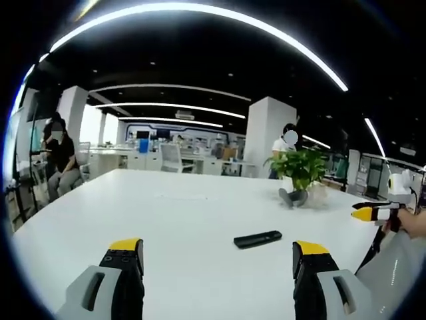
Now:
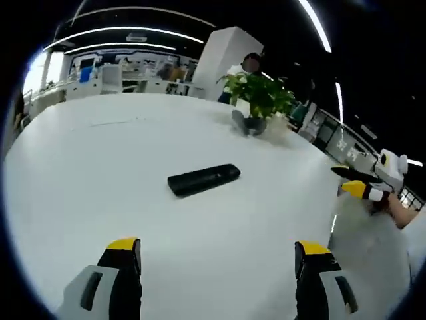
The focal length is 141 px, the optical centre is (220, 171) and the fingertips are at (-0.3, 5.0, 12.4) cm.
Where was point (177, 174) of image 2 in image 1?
[240, 236]
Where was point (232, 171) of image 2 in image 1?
[276, 235]
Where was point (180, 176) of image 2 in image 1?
[242, 237]
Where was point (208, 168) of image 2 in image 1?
[260, 233]
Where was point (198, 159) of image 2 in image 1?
[253, 228]
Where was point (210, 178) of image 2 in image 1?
[261, 239]
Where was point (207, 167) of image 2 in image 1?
[260, 233]
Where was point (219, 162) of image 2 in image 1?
[268, 229]
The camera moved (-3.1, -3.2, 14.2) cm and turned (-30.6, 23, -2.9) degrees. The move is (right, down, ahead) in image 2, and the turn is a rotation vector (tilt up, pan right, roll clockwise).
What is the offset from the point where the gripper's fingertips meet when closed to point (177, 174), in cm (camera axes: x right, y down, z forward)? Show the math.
In image 1: (240, 236)
Lens distortion: too large to triangulate
Estimated depth ≈ 24.6 cm
Right of the camera ≈ -7.8 cm
Down from the camera ≈ 0.6 cm
Offset = (right, down, depth) - fingertips = (-7.8, 0.6, 24.6) - (-0.3, 5.0, 12.4) = (-7.5, -4.4, 12.2) cm
Is that point where the fingertips would close? no
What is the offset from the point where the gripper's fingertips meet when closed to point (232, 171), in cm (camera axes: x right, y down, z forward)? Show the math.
In image 1: (276, 235)
Lens distortion: too large to triangulate
Estimated depth ≈ 28.6 cm
Right of the camera = (x - centre x) × depth / focal length = (232 - 220) × 28.6 / 141 = 2.4 cm
Down from the camera = (y - centre y) × depth / focal length = (171 - 171) × 28.6 / 141 = 0.0 cm
Offset = (right, down, depth) - fingertips = (2.4, 0.0, 28.6) - (-0.3, 5.0, 12.4) = (2.7, -5.0, 16.2) cm
Is that point where the fingertips would close? no
